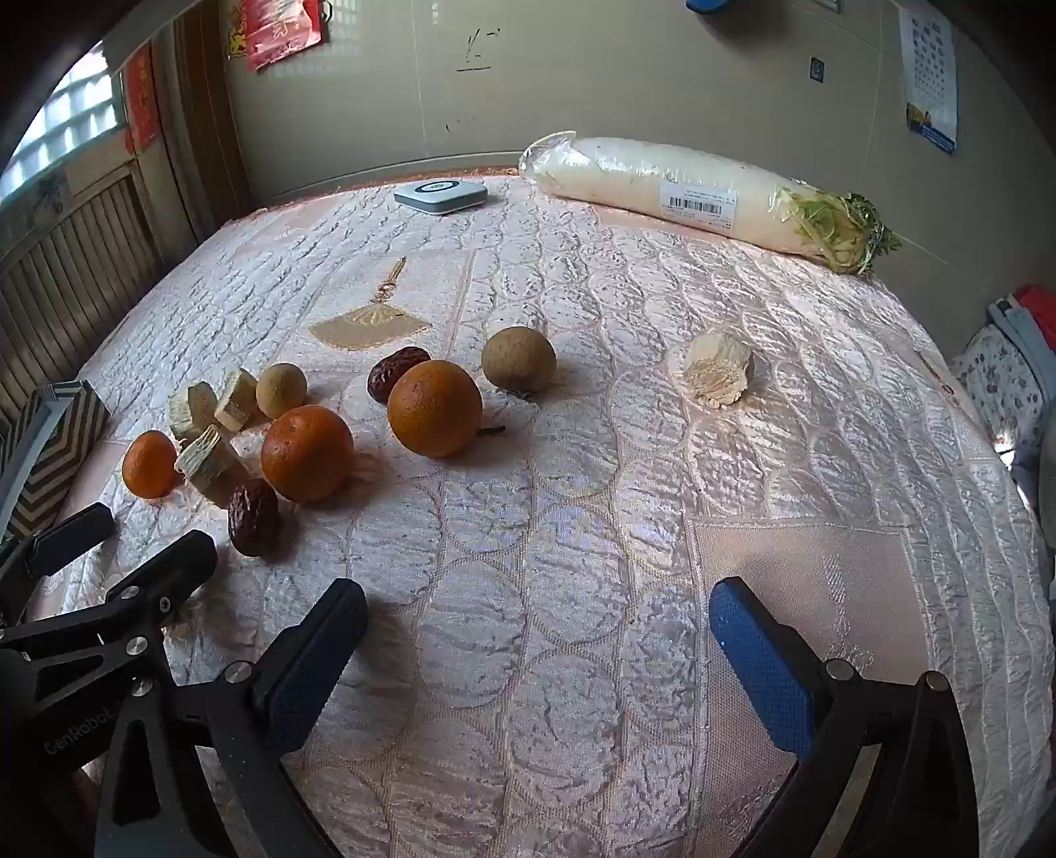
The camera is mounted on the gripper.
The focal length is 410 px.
Question: Coming at the lone chunk from the side opposite the tan fruit near x=519, y=359: is that the right or left in the camera image?
Answer: right

Question: The arm sets a ruler down so it separates the tan fruit near x=519, y=359 from the wrapped white radish. Which side of the ruler is the tan fruit near x=519, y=359 on in the image, right or left?
Answer: left

Question: Is the wrapped white radish the wrong answer to 'which is more to the left in this image, the wrapped white radish or the oranges?'
Answer: yes

Question: If the photo were rotated 90 degrees clockwise, which would be further right: the tan fruit near x=519, y=359 or the wrapped white radish?
Answer: the wrapped white radish

Question: Is the sign of range_to(the lone chunk) minus range_to(the wrapped white radish) positive or negative?
Answer: negative

Question: Would it be incorrect to say the tan fruit near x=519, y=359 sits farther from the lens than the wrapped white radish?
Answer: yes

